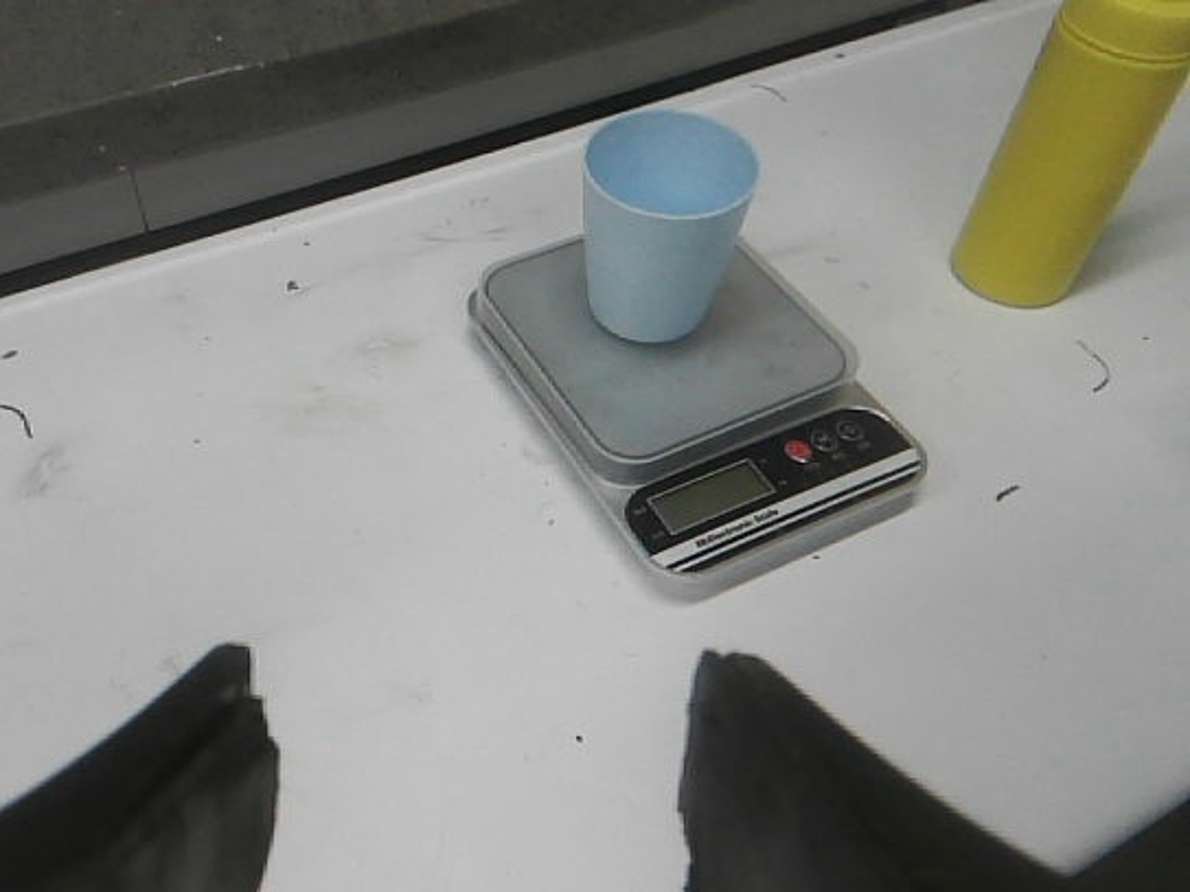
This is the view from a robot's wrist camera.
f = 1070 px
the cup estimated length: 10.0 cm
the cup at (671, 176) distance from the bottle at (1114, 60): 19.6 cm
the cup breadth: 6.8 cm
